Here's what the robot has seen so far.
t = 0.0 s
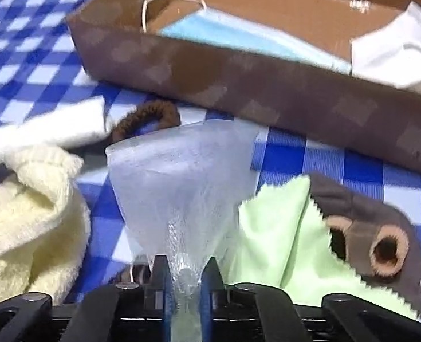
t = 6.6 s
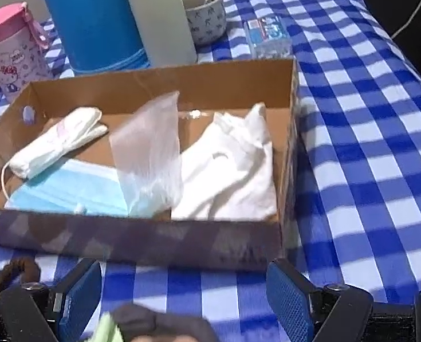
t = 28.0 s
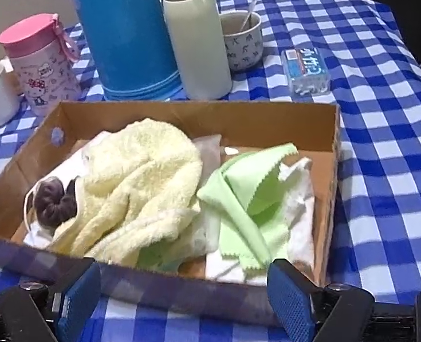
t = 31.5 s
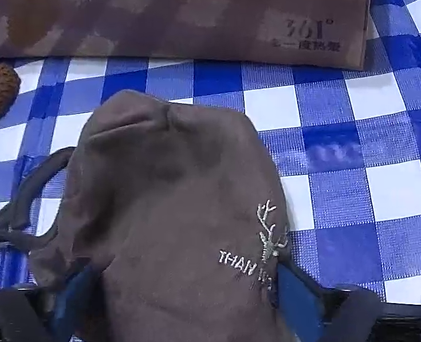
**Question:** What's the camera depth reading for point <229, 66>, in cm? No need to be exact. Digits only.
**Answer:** 24

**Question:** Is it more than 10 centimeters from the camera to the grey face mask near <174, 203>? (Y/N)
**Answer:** Y

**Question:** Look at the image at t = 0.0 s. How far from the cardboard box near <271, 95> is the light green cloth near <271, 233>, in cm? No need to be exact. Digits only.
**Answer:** 12

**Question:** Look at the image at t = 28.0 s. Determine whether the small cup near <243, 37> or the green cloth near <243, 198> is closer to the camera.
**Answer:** green cloth

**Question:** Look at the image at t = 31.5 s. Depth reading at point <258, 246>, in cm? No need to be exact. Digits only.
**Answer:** 15

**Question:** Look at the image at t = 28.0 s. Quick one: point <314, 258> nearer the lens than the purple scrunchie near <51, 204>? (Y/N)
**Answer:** Y

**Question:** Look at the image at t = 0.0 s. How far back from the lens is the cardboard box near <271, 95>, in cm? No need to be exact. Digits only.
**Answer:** 29

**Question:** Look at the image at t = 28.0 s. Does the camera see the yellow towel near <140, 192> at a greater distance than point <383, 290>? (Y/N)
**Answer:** Y

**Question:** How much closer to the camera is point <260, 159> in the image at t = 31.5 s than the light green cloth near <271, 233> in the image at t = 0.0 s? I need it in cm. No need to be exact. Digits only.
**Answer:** 3

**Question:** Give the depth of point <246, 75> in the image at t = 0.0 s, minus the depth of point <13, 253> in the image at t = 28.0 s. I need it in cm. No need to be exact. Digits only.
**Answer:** -8

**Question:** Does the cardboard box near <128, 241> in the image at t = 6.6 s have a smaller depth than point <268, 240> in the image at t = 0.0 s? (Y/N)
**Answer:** N

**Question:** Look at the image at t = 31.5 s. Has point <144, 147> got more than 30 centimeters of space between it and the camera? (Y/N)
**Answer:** N

